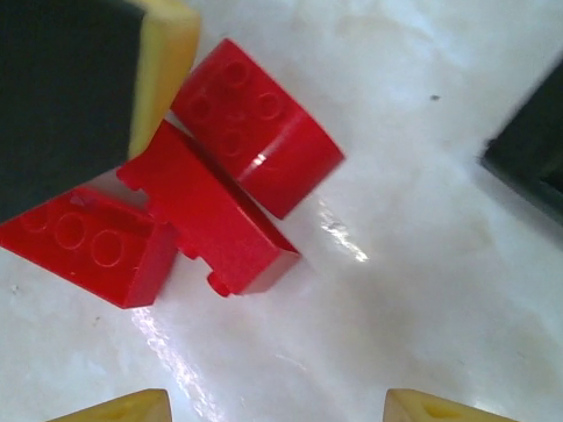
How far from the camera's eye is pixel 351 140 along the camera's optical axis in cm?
16.2

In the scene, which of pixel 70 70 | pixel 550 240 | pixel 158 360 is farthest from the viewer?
pixel 158 360

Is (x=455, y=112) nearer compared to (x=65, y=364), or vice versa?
(x=455, y=112)

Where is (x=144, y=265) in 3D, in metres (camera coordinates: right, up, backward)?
(-0.046, -0.018, -0.151)

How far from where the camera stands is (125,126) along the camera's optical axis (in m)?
0.101

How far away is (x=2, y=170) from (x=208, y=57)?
92mm

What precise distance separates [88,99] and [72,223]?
8.1 cm

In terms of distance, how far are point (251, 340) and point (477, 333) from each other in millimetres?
75

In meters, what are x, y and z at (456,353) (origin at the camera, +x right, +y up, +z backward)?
(0.056, -0.046, -0.144)

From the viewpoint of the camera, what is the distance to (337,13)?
16.9 centimetres

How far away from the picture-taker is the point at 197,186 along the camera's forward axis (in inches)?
5.47

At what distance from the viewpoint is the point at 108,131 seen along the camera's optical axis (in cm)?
9.9

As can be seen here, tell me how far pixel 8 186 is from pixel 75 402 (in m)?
0.116

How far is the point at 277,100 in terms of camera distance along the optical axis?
0.147 metres

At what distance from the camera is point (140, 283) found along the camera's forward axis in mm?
152

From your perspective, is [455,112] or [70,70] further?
[455,112]

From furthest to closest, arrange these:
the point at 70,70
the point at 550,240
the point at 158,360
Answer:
the point at 158,360 → the point at 550,240 → the point at 70,70

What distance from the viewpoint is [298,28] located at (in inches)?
6.78

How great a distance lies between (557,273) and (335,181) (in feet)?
0.248

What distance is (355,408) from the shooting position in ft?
0.488

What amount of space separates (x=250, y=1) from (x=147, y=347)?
0.448ft

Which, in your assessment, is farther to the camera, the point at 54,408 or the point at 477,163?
the point at 54,408

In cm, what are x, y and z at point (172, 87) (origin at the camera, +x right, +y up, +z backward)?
(-2.6, 2.9, -11.0)
